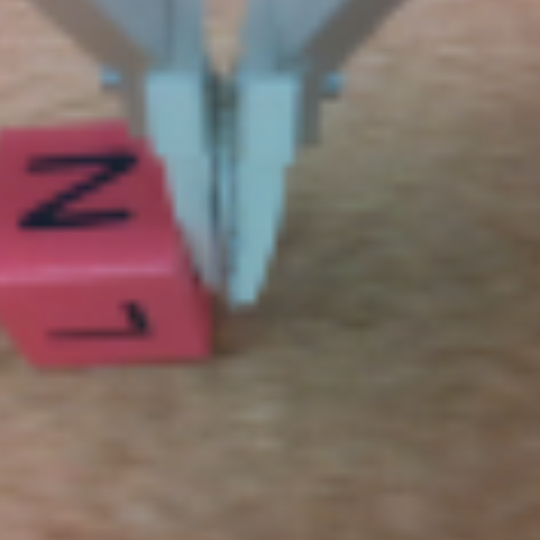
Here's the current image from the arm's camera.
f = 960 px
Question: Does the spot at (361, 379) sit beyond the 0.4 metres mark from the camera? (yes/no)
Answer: No

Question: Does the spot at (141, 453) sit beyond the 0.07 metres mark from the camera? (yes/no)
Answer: Yes

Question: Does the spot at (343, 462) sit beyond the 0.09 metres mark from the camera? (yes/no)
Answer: Yes

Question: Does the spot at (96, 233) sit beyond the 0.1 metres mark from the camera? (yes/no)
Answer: Yes

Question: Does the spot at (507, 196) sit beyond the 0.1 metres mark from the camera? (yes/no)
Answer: Yes

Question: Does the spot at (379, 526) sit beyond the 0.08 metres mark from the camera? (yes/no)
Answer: Yes

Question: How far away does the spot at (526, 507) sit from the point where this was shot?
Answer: Estimated at 0.167 metres.

